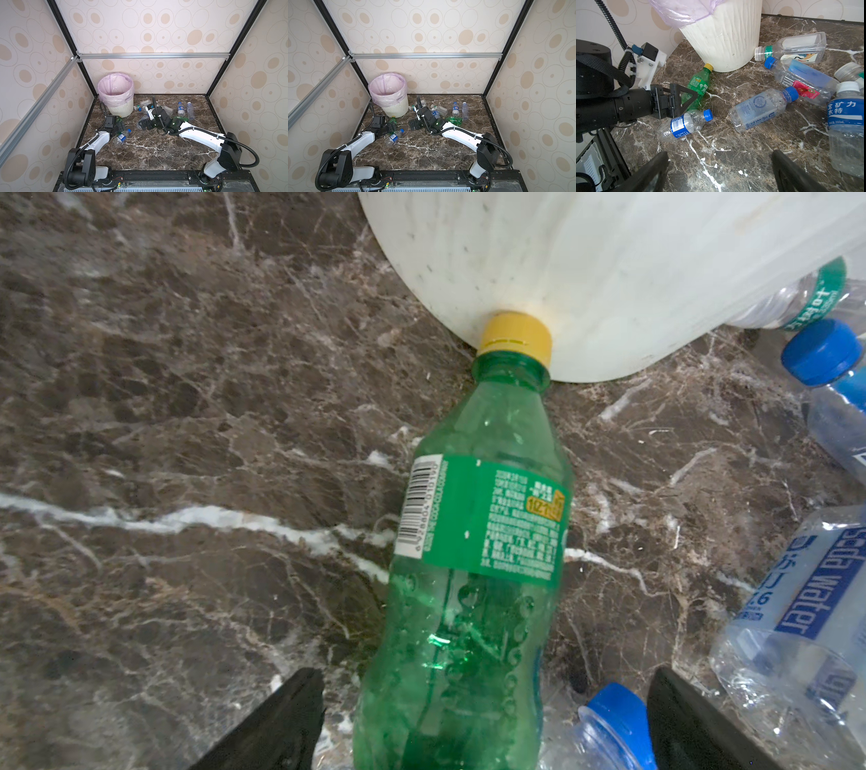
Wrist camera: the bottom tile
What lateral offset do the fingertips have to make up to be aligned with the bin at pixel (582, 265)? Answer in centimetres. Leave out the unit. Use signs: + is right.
+3.2

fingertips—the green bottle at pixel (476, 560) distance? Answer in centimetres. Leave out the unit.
3.4

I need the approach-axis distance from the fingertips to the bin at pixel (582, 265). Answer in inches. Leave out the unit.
2.5

